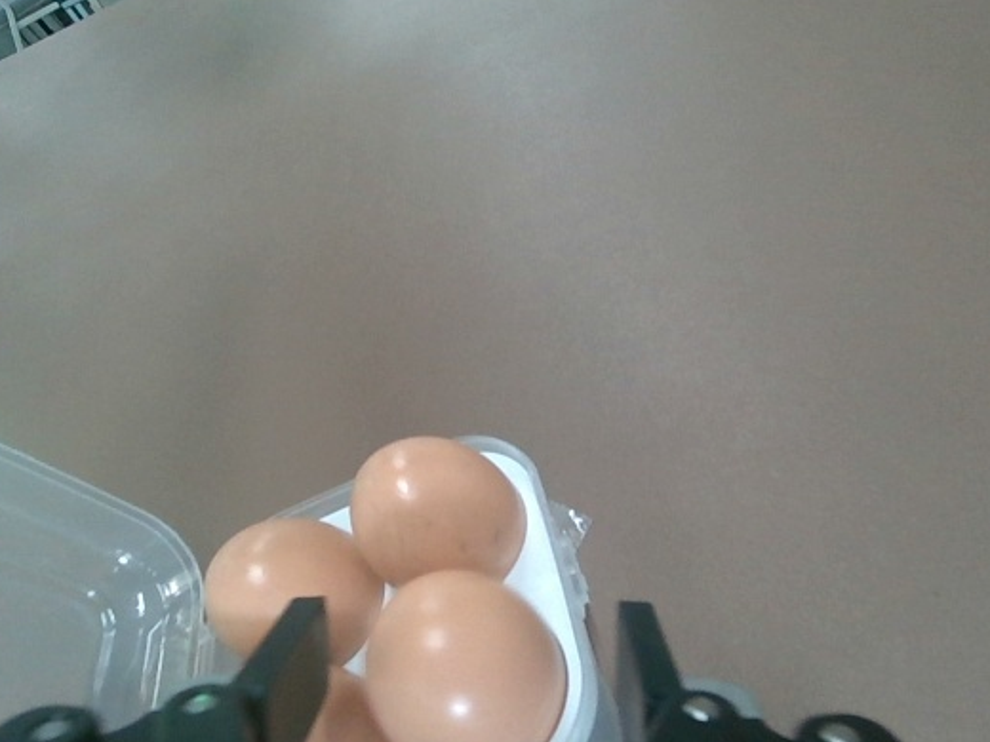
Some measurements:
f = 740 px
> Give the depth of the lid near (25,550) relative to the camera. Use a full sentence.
The camera's distance to the lid near (25,550) comes out to 19.9 cm.
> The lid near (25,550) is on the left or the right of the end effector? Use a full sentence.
In the photo, the lid near (25,550) is found to the left of the gripper.
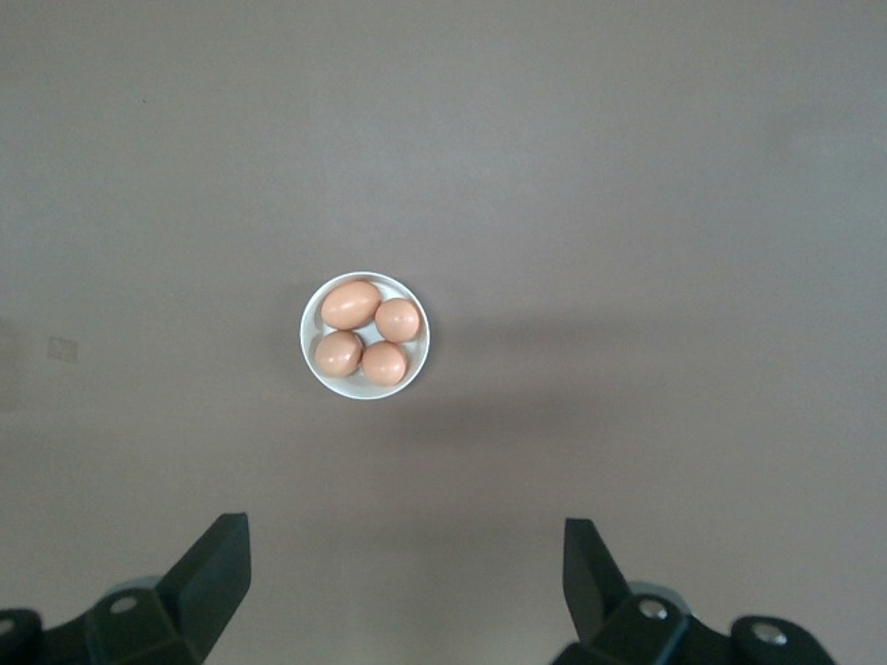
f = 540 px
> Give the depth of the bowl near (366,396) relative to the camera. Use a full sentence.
The camera's distance to the bowl near (366,396) comes out to 50.5 cm.
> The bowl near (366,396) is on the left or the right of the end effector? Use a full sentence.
In the photo, the bowl near (366,396) is found to the left of the gripper.
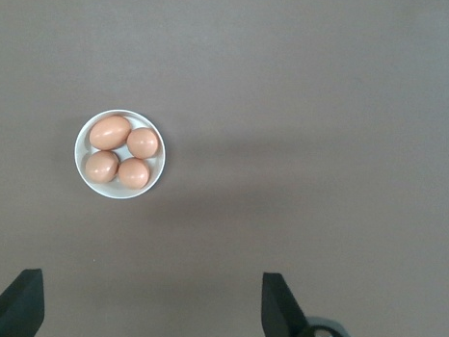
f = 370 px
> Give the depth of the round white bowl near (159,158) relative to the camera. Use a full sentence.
The camera's distance to the round white bowl near (159,158) comes out to 50.0 cm.
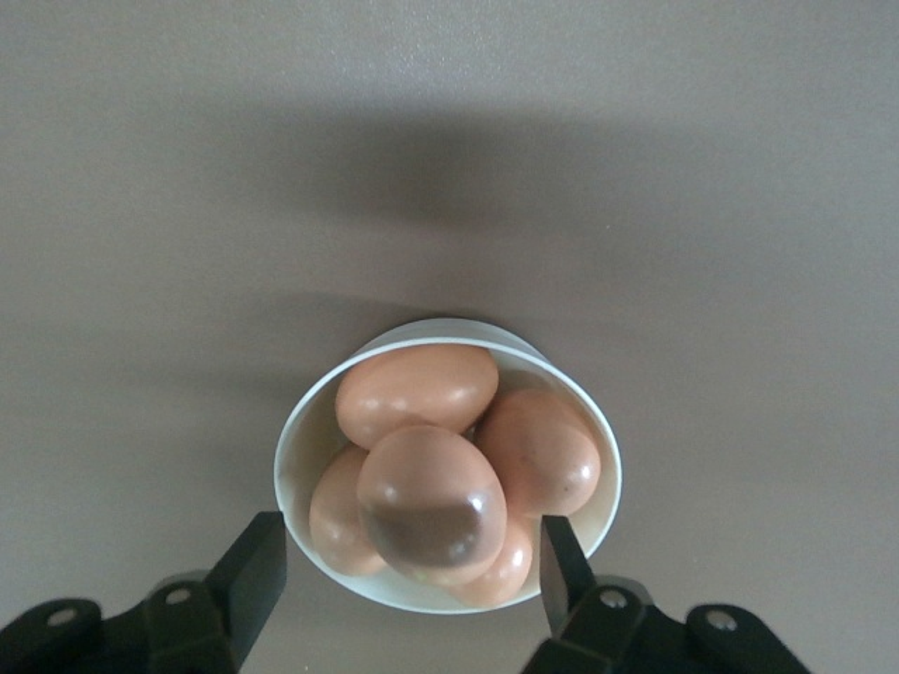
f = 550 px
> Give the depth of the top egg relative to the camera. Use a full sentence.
The camera's distance to the top egg comes out to 15.1 cm.
